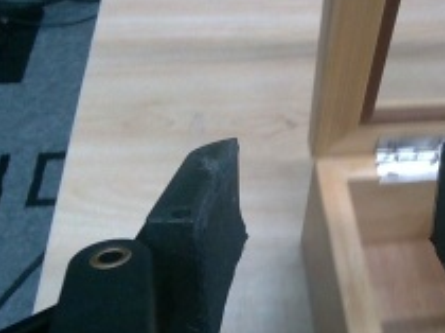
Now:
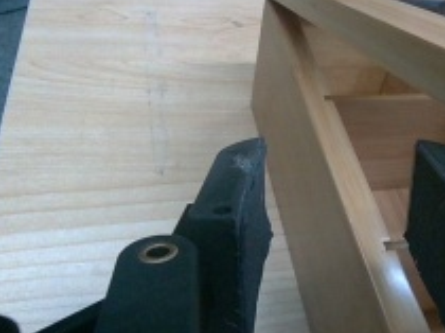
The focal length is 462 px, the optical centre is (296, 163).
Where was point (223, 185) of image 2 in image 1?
on the gripper
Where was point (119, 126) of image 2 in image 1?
hidden
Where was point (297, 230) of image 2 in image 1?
out of view
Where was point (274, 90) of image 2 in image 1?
[321, 274]
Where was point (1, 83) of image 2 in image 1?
[77, 94]
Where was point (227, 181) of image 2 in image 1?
on the gripper
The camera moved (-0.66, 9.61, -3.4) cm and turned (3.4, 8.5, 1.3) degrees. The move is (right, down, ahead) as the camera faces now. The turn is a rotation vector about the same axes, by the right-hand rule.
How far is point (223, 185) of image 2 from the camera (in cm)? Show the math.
Same point in image 1: it moves with the camera, so can't triangulate
Depth by eye ≈ 8.5 cm
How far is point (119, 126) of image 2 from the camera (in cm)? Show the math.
Same point in image 1: hidden, so can't triangulate
Depth by eye ≈ 25.7 cm
